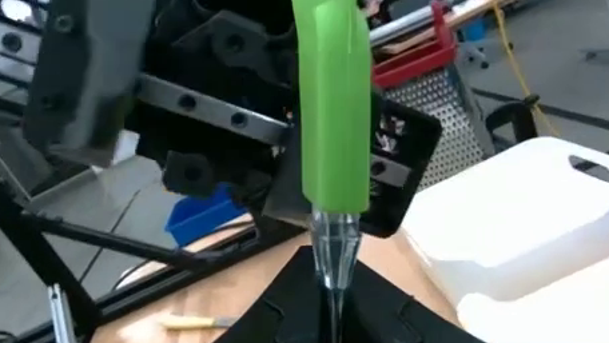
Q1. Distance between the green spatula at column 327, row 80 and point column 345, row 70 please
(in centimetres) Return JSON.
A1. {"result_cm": 0.4}

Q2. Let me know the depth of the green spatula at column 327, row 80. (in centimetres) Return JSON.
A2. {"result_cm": 7.9}

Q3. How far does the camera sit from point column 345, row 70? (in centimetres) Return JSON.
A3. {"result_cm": 7.9}

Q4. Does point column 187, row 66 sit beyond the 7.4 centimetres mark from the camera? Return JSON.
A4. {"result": true}

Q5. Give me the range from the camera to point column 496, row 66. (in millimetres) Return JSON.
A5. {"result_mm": 3666}

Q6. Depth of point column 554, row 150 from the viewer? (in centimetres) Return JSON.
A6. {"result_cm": 48.7}

